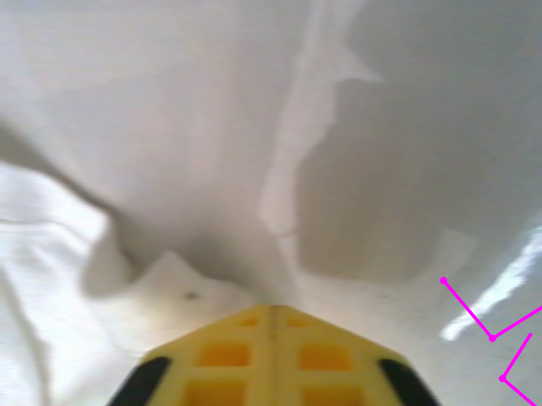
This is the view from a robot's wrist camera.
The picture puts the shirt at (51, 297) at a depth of 16.4 centimetres.
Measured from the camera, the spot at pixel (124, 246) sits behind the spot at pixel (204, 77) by 4.7 centimetres.
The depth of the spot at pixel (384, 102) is 6.8 centimetres.
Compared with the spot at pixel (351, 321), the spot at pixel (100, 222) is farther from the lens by 2.1 centimetres.
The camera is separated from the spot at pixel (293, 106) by 7.6 centimetres.
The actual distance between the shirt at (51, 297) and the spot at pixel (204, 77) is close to 14.7 centimetres.
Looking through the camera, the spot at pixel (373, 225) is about 8.2 centimetres away.
